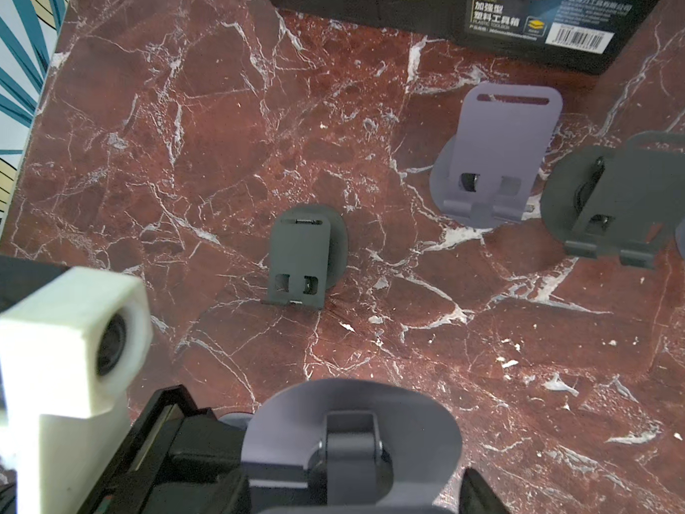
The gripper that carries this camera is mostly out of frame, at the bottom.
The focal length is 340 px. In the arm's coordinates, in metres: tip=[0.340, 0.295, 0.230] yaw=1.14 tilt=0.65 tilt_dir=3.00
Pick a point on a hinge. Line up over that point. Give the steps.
Hinge: pixel (349, 447)
Spot straight below the gripper: (353, 487)
Error right in the picture ≈ -0.004 m
Error up in the picture ≈ 0.007 m
Picture right, in the arm's axes = (cos(yaw), sin(yaw)) = (cos(1.14), sin(1.14)) = (0.418, 0.909)
Picture up, in the arm's axes = (-sin(yaw), cos(yaw)) = (-0.909, 0.418)
Move = error right × picture right + error up × picture up = -0.004 × (0.418, 0.909) + 0.007 × (-0.909, 0.418) = (-0.008, -0.001) m
Target = tip + move = (0.340, 0.295) + (-0.008, -0.001) = (0.332, 0.294) m
Length of the move = √((-0.008)² + (-0.001)²) = 0.008 m
Lined up to begin with (within 0.02 m)? 0.008 < 0.02, so yes
